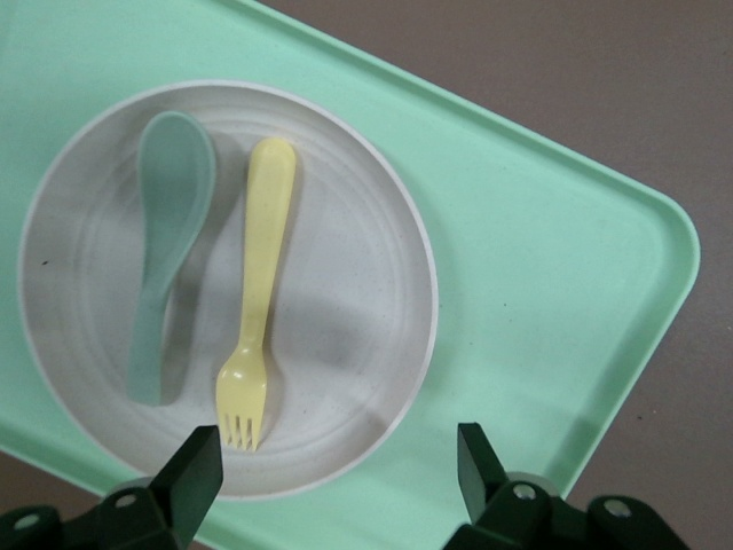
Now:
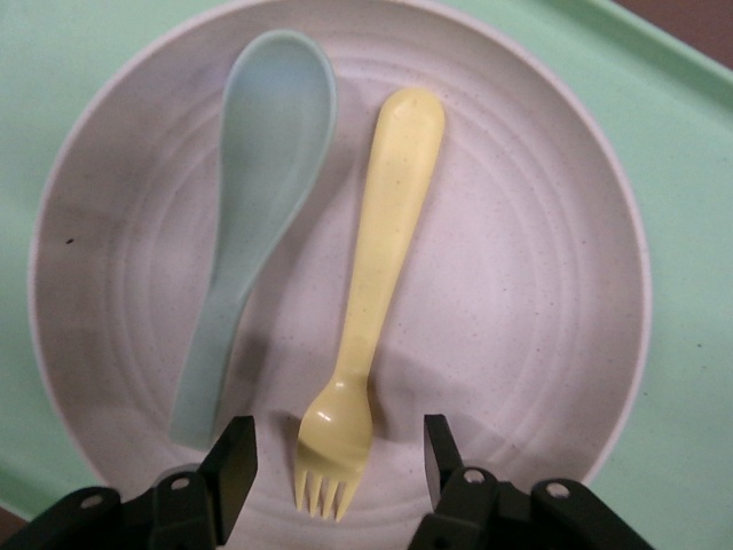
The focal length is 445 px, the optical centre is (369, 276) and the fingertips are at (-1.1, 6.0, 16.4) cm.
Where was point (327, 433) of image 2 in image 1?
[238, 386]
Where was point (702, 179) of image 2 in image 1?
[490, 183]
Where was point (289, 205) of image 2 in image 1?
[192, 227]
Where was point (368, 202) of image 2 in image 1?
[248, 219]
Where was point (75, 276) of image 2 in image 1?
[51, 288]
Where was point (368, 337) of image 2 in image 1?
[259, 315]
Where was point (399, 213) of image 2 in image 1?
[269, 226]
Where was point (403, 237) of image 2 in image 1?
[275, 243]
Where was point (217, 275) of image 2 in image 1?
[147, 279]
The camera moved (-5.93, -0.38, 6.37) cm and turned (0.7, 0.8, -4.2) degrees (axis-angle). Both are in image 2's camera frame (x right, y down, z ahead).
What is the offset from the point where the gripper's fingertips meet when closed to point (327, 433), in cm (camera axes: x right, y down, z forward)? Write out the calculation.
Match in image 1: (238, 386)
Lens distortion: small
Corrected for the turn = (238, 386) rotated by (-0.7, -0.8, 4.2) degrees = (223, 382)
Shift in x = 223 − 327 = -104 px
Pixels from centre = 223 − 369 = -146 px
Depth = (focal length × move right − pixels from centre × move ahead) ÷ shift = (445 × (-5.93) − (-146) × 6.37) ÷ (-104) = (-2638.85 − (-930.02)) ÷ (-104) = -1708.83 ÷ (-104) = 16.4 cm
Right of the camera = (x − centre x) × depth ÷ focal length = (327 − 369) × 16.4 ÷ 445 = -1.5 cm
Down from the camera = (y − centre y) × depth ÷ focal length = (433 − 276) × 16.4 ÷ 445 = 5.8 cm
Offset = (right, down, depth) − fingertips = (-1.5, 5.8, 16.4) − (-1.1, 6.0, 16.4) = (-0.4, -0.2, 0.0) cm
Between the fingers? yes
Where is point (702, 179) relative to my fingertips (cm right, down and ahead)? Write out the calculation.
Match in image 1: (490, 183)
Lens distortion: small
Corrected for the turn = (490, 183) rotated by (-0.7, -0.8, 4.2) degrees = (489, 198)
Shift in x = 489 − 702 = -213 px
Pixels from centre = 489 − 369 = 120 px
Depth = (focal length × move right − pixels from centre × move ahead) ÷ shift = (445 × (-5.93) − 120 × 6.37) ÷ (-213) = (-2638.85 − 764.4) ÷ (-213) = -3403.25 ÷ (-213) = 16.0 cm
Right of the camera ≈ 12.1 cm
Down from the camera ≈ -3.6 cm
Offset = (right, down, depth) − fingertips = (12.1, -3.6, 16.0) − (-1.1, 6.0, 16.4) = (13.2, -9.6, -0.4) cm
Between the fingers? no
